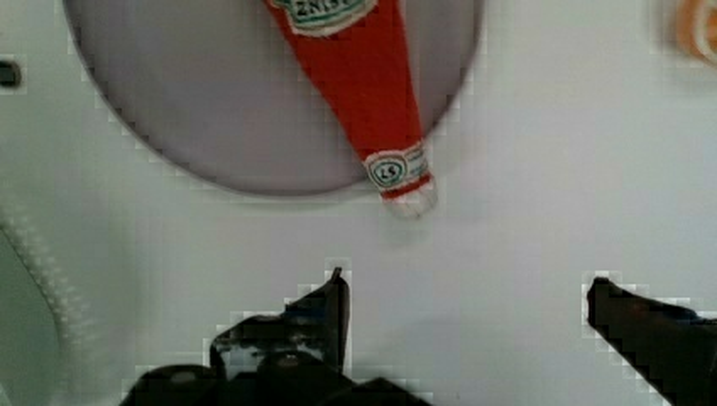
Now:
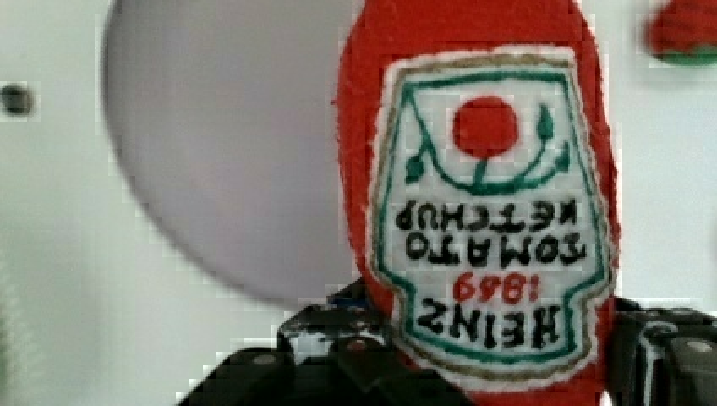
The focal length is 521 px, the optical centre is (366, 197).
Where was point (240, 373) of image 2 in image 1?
on the gripper
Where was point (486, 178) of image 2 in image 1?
out of view
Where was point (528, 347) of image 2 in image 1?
out of view
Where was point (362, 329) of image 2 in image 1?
on the gripper
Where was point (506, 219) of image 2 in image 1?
out of view
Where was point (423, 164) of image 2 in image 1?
out of view
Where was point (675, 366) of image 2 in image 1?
on the gripper
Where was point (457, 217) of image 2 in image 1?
out of view
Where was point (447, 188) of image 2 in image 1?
out of view
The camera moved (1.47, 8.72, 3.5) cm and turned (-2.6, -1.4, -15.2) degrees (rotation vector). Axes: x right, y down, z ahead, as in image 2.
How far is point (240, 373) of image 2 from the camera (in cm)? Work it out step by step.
In image 1: it moves with the camera, so can't triangulate
Depth ≈ 9.8 cm
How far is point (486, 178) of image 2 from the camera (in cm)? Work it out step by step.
In image 1: out of view, so can't triangulate
Depth ≈ 12.8 cm
